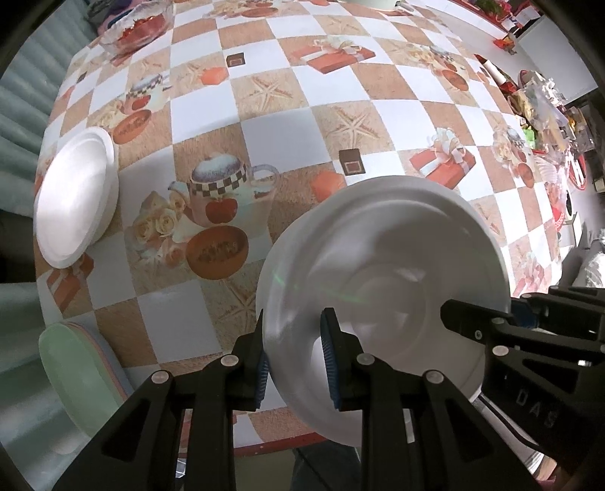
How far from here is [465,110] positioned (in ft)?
0.65

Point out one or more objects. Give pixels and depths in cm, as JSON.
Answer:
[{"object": "worktop", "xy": [303, 113], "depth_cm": 18.2}]

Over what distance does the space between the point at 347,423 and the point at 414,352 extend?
6.9 centimetres

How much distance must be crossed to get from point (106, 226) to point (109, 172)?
0.07 metres

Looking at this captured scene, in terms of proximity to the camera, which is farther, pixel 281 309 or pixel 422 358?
pixel 422 358

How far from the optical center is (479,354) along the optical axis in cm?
10.6

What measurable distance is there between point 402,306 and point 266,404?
0.14 meters

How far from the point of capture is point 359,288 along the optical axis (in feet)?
0.44

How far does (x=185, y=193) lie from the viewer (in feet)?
0.57

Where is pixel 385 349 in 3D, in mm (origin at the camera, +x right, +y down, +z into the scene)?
(56, 58, 133)

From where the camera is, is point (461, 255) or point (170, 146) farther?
point (170, 146)

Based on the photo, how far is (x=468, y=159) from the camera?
19.4 centimetres

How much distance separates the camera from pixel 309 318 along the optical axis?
0.394 feet

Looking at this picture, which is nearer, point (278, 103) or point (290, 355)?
point (290, 355)

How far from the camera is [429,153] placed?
19.0 centimetres

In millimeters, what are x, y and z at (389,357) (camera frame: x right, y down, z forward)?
(59, 64, 132)

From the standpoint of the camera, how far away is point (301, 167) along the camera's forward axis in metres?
0.18

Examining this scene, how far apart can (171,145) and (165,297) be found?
13.5 centimetres
